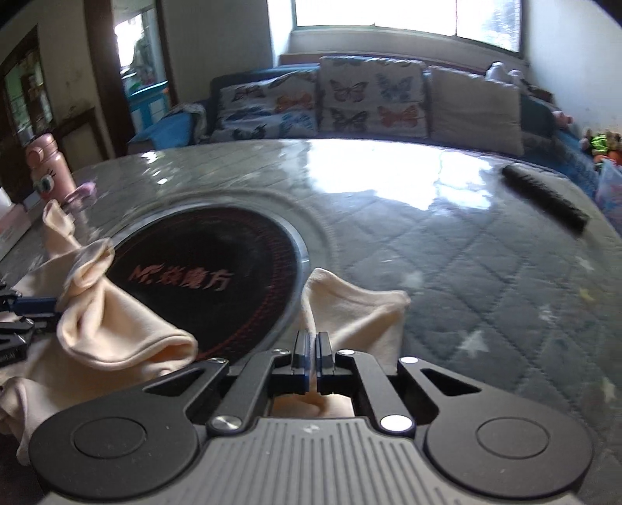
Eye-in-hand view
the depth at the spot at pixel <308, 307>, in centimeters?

17.9 centimeters

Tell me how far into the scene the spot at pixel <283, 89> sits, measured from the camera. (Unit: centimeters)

147.0 centimeters

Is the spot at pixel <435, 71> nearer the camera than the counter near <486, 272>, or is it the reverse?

the counter near <486, 272>

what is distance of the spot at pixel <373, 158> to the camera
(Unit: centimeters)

39.5 centimeters

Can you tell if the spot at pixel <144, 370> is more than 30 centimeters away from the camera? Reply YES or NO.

NO

